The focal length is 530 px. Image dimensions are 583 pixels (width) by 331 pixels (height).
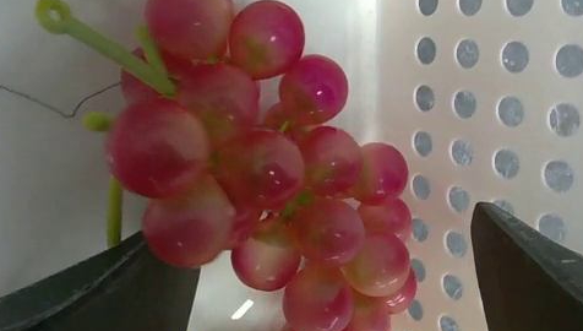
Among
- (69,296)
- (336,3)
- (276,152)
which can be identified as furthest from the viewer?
(336,3)

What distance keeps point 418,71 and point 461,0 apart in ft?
0.086

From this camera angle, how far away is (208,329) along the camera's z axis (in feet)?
0.544

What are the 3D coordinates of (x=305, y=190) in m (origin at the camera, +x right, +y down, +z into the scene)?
(0.004, 0.006, 0.130)

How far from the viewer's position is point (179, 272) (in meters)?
0.131

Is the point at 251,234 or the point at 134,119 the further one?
the point at 251,234

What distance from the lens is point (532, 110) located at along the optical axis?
0.134 metres

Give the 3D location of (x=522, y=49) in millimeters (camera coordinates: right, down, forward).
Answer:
(61, -31, 134)

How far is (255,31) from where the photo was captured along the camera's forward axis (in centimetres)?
11.6

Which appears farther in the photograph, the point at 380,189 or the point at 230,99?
the point at 380,189

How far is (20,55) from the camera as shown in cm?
12.3

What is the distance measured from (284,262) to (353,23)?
0.268ft

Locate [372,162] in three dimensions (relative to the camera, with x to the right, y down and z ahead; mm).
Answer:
(22, -1, 143)

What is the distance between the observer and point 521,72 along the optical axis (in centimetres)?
13.5

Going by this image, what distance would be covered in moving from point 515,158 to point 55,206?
120mm

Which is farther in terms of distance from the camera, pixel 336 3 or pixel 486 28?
pixel 336 3

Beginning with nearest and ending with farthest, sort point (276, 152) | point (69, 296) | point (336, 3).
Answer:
point (69, 296) < point (276, 152) < point (336, 3)

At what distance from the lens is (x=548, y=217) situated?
0.137 m

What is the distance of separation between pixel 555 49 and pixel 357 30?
0.063 meters

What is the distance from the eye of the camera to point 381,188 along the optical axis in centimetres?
14.2

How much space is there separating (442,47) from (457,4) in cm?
1.3

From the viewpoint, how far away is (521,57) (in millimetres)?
134
